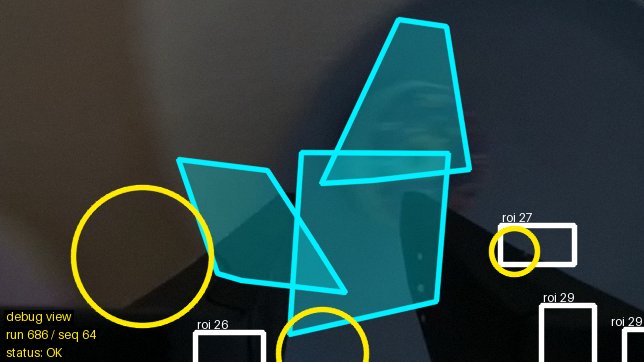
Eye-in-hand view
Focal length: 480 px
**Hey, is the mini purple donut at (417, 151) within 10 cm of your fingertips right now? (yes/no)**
yes

